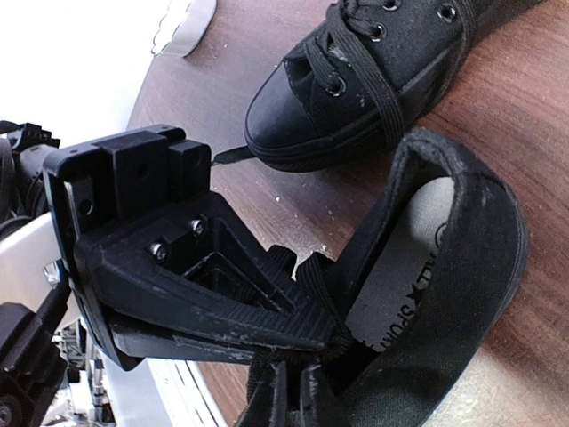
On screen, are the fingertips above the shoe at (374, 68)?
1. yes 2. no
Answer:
2.
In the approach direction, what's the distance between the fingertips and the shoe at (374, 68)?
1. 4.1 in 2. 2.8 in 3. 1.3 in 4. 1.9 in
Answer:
2.
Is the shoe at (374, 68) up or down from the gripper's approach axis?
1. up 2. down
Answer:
1.
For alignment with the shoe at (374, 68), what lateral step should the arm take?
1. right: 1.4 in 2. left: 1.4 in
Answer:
1.
